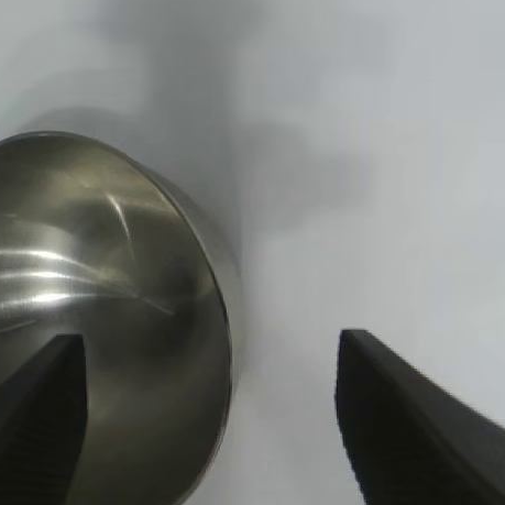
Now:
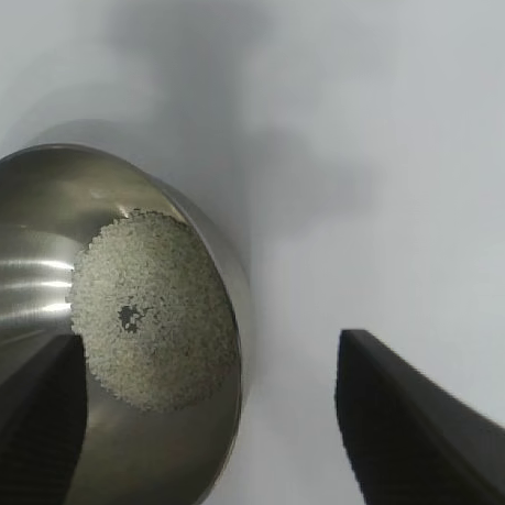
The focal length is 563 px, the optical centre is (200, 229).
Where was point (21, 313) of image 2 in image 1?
[10, 303]
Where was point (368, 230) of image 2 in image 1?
[359, 222]
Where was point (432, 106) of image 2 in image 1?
[425, 98]
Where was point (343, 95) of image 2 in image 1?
[336, 86]
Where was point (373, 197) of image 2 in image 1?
[365, 189]
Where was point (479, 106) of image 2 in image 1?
[472, 98]
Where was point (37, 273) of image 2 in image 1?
[27, 263]
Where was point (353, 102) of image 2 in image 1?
[346, 94]
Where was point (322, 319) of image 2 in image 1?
[313, 311]
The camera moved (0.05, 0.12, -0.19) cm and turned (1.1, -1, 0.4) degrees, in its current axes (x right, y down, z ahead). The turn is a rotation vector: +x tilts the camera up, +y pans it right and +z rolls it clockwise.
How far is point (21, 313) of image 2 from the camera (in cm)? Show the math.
Match in image 1: (10, 303)
Lens distortion: small
With the camera's turn undone = (10, 303) rotated by (-1.1, 1, -0.4) degrees = (21, 315)
Parallax in y = 315 - 313 = 2 px, too small to triangulate
Depth by eye ≈ 34.7 cm
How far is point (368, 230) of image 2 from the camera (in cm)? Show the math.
Match in image 1: (359, 222)
Lens distortion: small
With the camera's turn undone = (359, 222) rotated by (-1.1, 1, -0.4) degrees = (370, 232)
Parallax in x = 370 - 368 = 2 px, too small to triangulate
Depth by eye ≈ 30.0 cm
